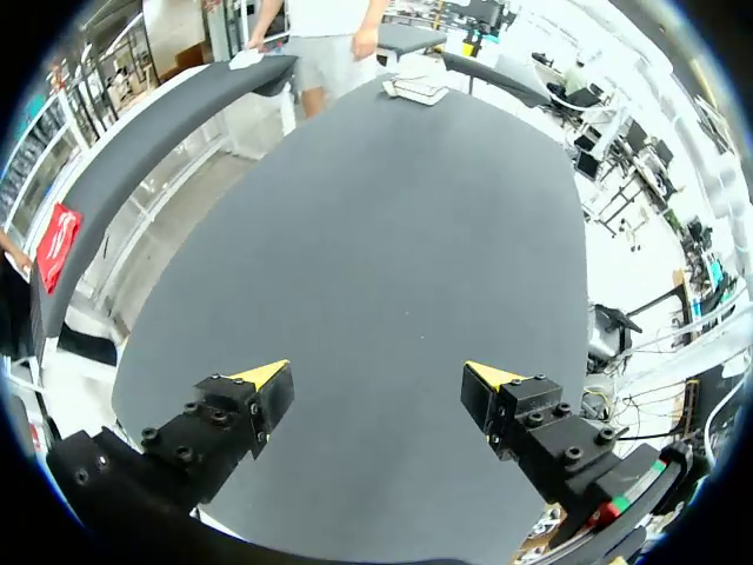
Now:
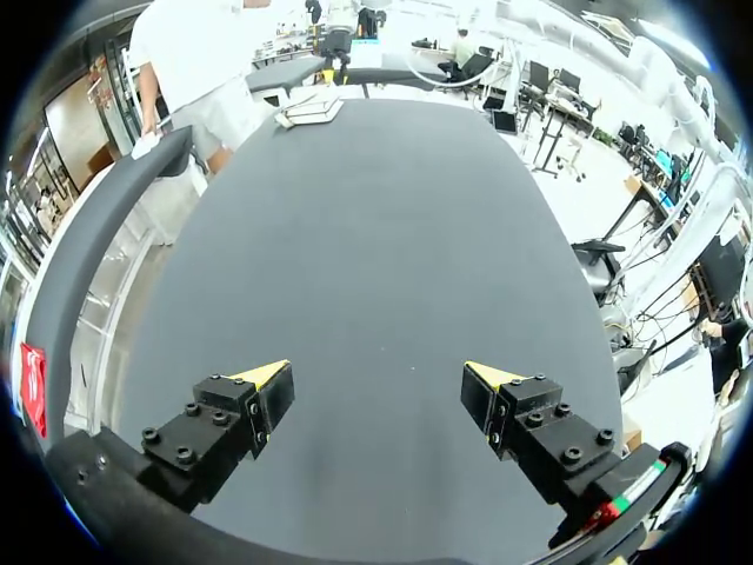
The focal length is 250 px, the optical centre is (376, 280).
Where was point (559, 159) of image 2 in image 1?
[623, 222]
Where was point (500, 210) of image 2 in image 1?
[544, 243]
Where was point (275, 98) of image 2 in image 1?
[385, 58]
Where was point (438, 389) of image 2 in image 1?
[436, 356]
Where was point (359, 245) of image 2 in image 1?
[420, 223]
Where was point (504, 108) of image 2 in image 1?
[592, 152]
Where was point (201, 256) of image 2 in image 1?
[284, 180]
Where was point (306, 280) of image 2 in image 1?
[369, 234]
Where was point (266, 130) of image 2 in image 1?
[370, 91]
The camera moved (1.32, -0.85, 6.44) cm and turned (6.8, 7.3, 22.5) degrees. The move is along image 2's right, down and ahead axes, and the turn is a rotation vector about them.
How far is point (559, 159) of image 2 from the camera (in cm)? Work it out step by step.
In image 1: (623, 222)
Lens distortion: too large to triangulate
Depth ~ 199.0 cm
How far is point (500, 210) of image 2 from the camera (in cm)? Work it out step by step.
In image 1: (544, 243)
Lens distortion: too large to triangulate
Depth ~ 38.0 cm
